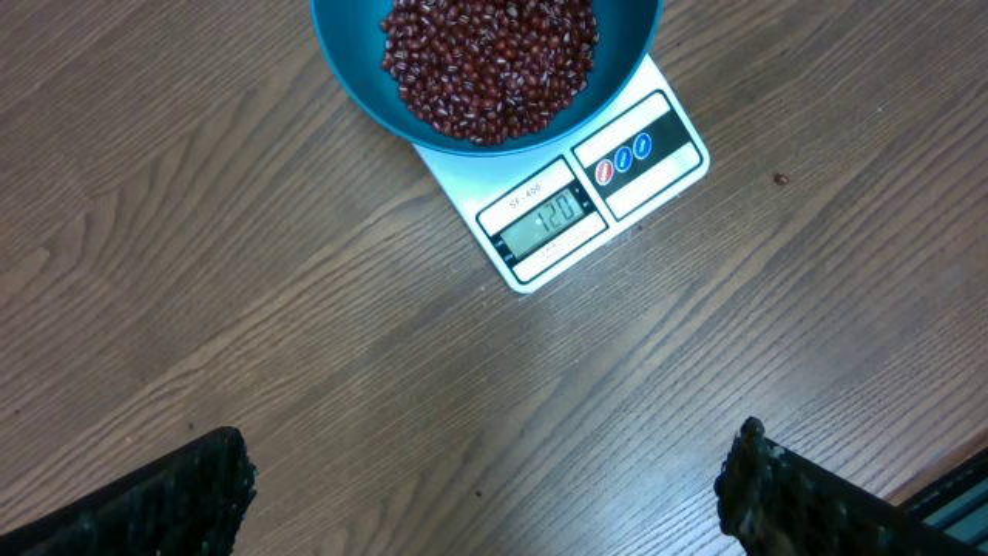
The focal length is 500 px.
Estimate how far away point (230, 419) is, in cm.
35.2
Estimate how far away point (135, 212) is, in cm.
34.9
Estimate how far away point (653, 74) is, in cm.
31.2
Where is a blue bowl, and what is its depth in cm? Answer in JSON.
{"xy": [633, 22], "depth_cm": 25.9}
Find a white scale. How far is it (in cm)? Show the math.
Location: (547, 201)
Endpoints: (468, 224), (670, 88)
Size in pixels = √((670 − 468)² + (224 − 88)²) = 244 px
Real size ≈ 15.4 cm
Distance = focal length × real size / size in pixels = 500 × 15.4 / 244 = 31.6 cm
